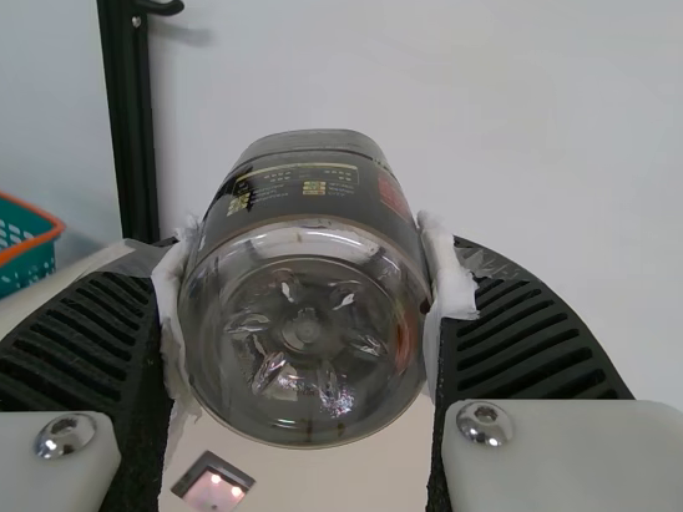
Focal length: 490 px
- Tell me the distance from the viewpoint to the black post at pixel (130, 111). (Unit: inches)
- 25.4 in
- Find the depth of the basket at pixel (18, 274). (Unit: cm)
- 65.0 cm
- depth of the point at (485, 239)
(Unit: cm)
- 51.9 cm
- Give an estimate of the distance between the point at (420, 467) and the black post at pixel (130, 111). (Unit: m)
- 0.566 m
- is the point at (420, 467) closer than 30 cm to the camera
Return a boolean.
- false
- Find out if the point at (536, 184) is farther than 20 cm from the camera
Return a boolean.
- true
